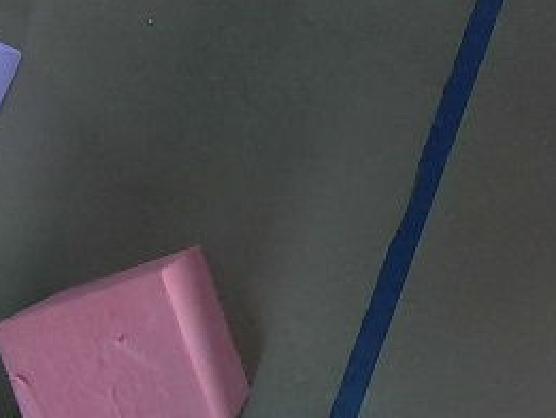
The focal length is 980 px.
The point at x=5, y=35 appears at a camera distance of thirty-nine centimetres.
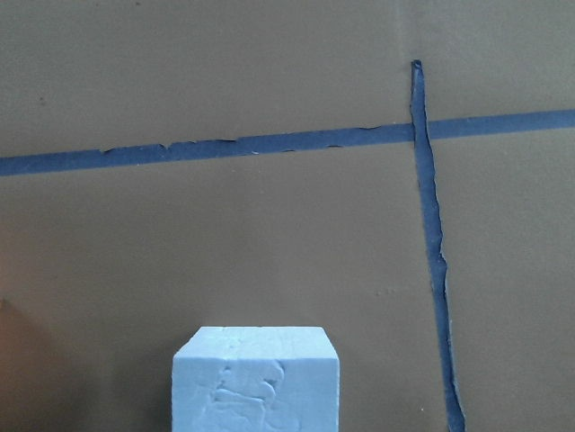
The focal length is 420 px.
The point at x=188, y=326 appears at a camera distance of twenty-one centimetres.
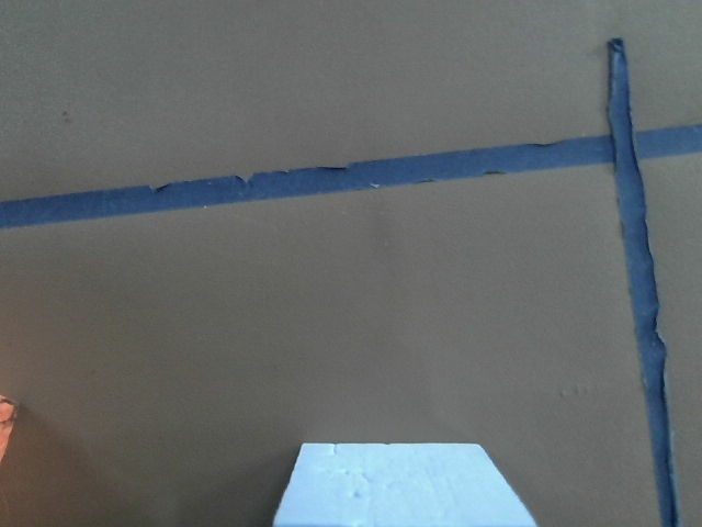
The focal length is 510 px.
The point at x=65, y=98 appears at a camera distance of eighteen centimetres.
